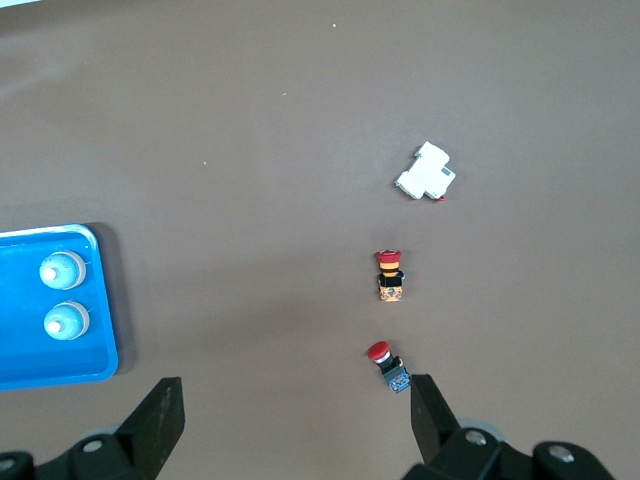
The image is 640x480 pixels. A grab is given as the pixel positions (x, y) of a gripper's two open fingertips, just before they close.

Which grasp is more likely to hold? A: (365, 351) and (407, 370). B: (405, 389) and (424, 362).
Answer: A

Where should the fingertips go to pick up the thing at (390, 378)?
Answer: [[375, 372], [404, 353]]

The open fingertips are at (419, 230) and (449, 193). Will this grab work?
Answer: No

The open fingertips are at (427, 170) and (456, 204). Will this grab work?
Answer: No

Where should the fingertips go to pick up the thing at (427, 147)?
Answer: [[407, 155], [448, 189]]

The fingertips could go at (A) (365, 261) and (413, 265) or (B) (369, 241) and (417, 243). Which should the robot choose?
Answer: A

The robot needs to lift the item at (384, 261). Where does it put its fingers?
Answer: [[372, 274], [408, 273]]

